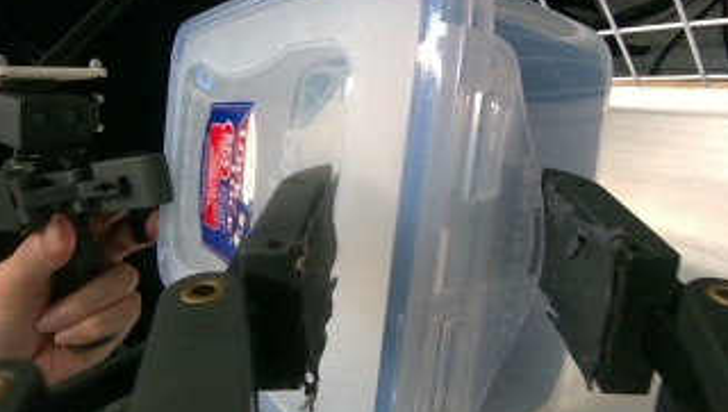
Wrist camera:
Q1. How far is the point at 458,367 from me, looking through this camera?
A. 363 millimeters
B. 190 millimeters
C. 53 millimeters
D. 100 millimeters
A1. D

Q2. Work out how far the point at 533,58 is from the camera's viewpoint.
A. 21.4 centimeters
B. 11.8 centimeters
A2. B

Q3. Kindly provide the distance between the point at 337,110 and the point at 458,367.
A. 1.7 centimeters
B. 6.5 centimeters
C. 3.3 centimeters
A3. B

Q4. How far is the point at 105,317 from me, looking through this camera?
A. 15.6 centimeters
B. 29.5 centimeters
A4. B

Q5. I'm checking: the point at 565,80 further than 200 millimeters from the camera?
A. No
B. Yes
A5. A

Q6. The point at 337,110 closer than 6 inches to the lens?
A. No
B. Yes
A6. B

